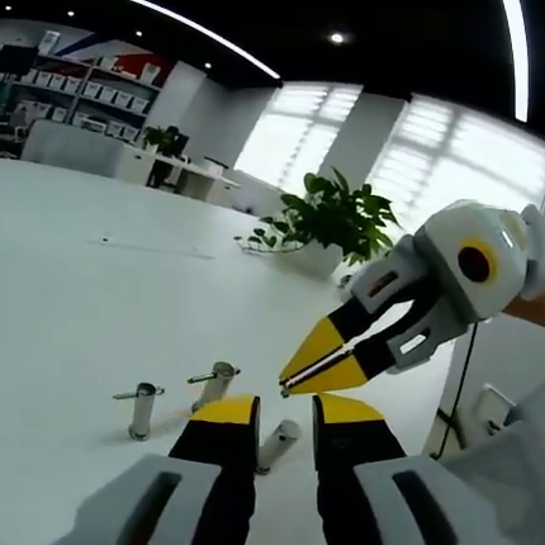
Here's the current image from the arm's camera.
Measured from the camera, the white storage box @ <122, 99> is 337.5 cm away.
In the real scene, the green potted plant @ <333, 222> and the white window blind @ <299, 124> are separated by 325.2 cm, point to point.
